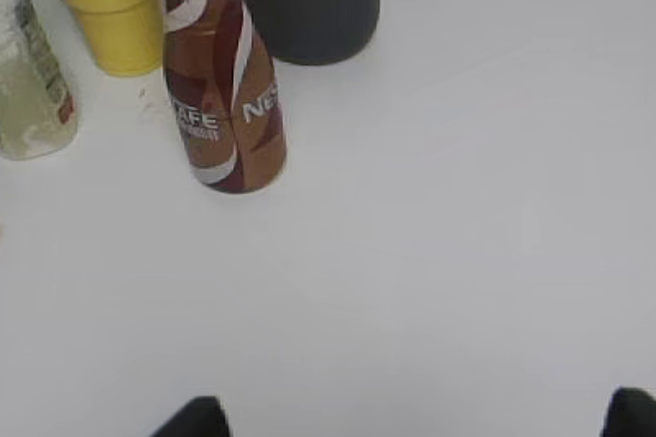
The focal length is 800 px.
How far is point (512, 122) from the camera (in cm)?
49.9
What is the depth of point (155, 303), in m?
0.414
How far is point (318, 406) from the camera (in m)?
0.380
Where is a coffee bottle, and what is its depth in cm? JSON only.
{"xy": [222, 74], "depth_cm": 39.8}
